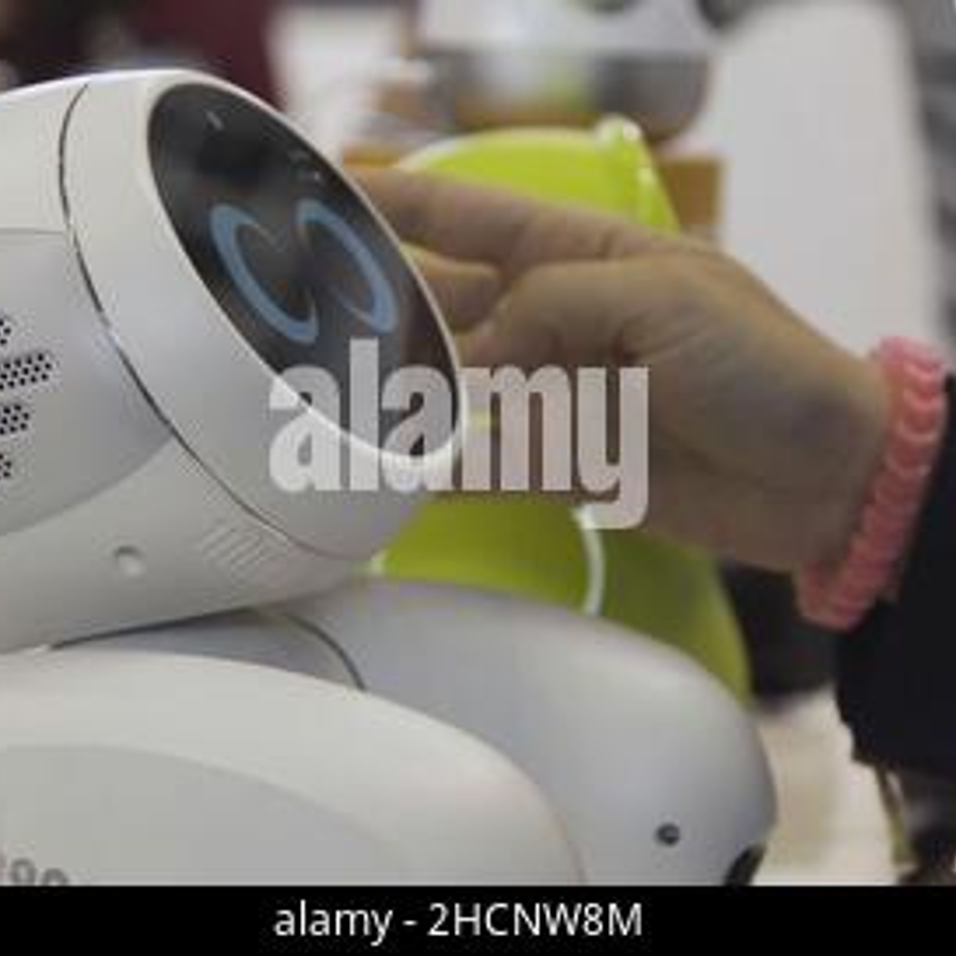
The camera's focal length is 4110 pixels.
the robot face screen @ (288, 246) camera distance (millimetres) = 855
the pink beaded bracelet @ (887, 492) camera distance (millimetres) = 1018
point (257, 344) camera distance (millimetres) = 833
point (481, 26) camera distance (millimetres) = 1262
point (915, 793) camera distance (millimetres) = 995
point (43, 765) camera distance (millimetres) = 799
